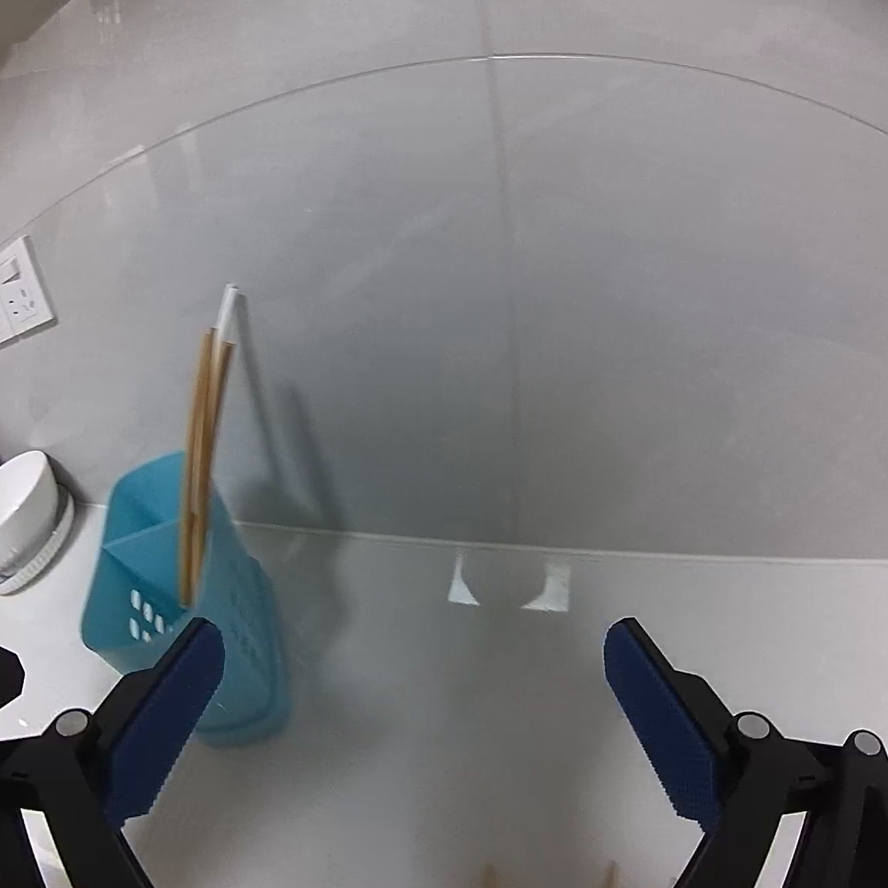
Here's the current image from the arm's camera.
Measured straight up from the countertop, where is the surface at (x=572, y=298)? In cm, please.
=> 20.5 cm
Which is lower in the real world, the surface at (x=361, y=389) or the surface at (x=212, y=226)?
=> The surface at (x=361, y=389)
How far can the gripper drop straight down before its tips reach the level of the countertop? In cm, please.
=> 17.9 cm
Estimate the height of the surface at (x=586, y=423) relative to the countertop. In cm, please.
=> 12.2 cm
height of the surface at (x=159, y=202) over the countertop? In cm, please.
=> 30.0 cm
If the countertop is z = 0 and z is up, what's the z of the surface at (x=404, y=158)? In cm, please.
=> 28.7 cm
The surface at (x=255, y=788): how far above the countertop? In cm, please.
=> 0.0 cm
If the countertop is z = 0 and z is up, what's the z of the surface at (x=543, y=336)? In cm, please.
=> 18.1 cm
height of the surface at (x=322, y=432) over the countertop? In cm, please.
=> 10.8 cm
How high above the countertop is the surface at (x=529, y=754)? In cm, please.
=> 0.0 cm
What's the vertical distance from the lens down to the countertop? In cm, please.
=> 29.2 cm
